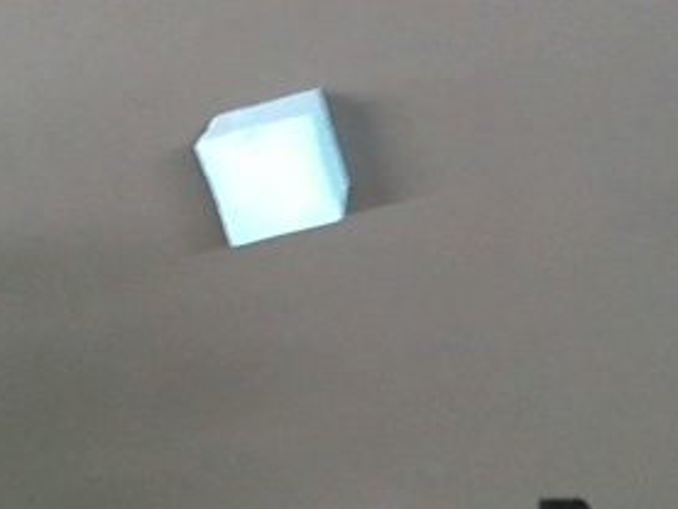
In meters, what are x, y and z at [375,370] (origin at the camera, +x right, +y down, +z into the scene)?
(0.022, 0.071, 0.591)

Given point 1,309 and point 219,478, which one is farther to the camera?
point 219,478

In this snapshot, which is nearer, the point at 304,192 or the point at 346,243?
the point at 304,192

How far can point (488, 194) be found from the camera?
0.55 m

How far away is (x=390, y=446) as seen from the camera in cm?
61.2

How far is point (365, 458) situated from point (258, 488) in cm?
7.4

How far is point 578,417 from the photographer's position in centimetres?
60.0

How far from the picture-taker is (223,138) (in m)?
0.47

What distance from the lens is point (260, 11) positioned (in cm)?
50.6

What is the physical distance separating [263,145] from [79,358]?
21.0cm

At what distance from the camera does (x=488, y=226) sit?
1.812ft

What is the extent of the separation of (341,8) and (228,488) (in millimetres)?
318

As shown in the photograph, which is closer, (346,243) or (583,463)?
(346,243)

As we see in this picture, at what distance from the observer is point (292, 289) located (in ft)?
1.87

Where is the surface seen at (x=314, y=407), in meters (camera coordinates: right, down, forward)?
(-0.016, 0.096, 0.602)

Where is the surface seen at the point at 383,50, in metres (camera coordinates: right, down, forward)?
(0.024, -0.112, 0.513)

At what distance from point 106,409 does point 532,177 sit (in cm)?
30.2

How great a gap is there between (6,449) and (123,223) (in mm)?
182

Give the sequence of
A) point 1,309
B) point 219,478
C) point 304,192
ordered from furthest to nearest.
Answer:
point 219,478, point 1,309, point 304,192

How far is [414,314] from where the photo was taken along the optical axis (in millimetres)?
575

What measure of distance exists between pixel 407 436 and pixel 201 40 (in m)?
0.28

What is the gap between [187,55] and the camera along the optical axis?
517 mm

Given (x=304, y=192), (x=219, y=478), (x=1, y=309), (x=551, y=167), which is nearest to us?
(x=304, y=192)
